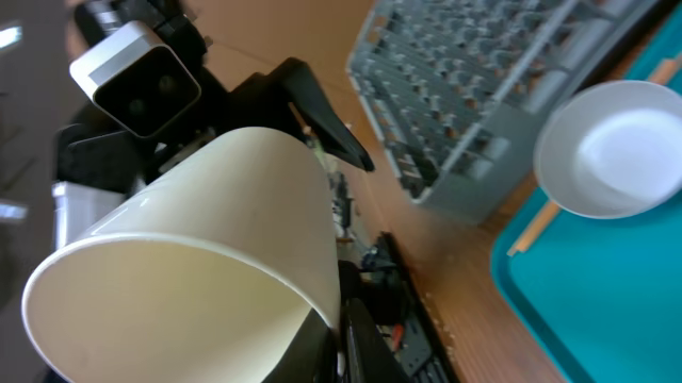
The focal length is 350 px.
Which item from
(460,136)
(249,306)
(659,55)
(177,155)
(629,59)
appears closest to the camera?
(249,306)

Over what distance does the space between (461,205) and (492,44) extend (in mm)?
251

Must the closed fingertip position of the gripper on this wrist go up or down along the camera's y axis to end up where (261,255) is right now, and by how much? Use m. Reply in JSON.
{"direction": "up", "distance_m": 0.021}

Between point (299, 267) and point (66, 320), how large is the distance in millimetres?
63

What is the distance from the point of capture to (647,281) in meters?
0.289

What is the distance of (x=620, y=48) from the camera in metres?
0.334

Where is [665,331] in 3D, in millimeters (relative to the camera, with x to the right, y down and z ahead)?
(259, 112, 272)

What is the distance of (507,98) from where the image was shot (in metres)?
0.351

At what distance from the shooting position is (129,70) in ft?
0.493

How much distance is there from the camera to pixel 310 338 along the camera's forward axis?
69 mm

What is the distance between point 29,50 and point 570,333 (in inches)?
108.55

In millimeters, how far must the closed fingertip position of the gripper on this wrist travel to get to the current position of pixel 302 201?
34

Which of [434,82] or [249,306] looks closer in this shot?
[249,306]

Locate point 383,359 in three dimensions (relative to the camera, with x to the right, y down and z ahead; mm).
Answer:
(8, 30, 61)

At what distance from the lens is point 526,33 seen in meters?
0.450

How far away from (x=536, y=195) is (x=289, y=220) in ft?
1.236

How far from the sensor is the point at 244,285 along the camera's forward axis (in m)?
0.132

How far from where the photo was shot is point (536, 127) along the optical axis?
0.378m

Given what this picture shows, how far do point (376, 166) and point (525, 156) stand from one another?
0.391 metres

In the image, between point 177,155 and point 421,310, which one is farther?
point 421,310

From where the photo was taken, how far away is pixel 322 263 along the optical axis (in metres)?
0.089

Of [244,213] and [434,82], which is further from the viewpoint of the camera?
[434,82]

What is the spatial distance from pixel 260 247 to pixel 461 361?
0.456 meters

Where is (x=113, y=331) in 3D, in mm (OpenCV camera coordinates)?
(-65, 41, 99)

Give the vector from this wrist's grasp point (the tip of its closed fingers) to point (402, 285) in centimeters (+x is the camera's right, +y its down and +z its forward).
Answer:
(10.2, 11.7, 45.4)

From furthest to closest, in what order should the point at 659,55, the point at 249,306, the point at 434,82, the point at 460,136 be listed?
the point at 434,82 > the point at 460,136 > the point at 659,55 > the point at 249,306

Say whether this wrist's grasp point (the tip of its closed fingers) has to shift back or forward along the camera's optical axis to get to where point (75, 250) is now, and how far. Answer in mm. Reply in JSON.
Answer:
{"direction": "back", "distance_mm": 20}
